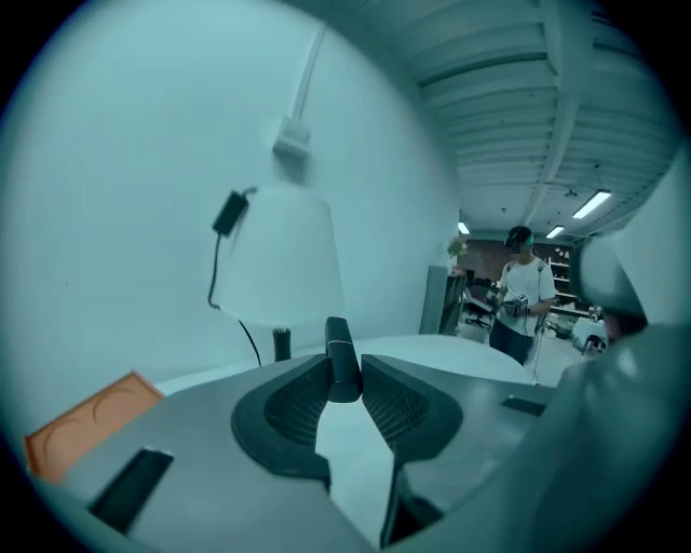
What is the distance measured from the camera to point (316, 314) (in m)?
0.21

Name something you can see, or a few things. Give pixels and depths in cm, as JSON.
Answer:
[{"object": "lamp", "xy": [283, 253], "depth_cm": 19.8}]

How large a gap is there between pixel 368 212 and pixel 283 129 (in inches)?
15.53

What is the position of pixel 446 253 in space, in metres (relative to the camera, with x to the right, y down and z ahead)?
(0.893, -0.209, 1.278)

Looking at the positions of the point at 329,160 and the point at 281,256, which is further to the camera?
the point at 329,160

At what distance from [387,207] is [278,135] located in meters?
0.50

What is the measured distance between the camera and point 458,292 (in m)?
1.32

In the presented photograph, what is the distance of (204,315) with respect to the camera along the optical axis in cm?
29.7

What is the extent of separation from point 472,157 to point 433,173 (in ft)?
4.73

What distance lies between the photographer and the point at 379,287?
702 mm

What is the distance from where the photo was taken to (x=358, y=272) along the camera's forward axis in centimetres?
60.4

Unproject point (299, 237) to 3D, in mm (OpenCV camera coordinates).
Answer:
(-58, -53, 207)

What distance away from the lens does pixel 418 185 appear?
846mm

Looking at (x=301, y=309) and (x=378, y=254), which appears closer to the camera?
(x=301, y=309)

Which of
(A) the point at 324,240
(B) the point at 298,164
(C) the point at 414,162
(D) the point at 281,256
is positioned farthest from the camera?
(C) the point at 414,162

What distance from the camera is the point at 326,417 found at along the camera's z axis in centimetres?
24.7

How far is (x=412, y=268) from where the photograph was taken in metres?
0.90

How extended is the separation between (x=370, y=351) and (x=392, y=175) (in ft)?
2.43
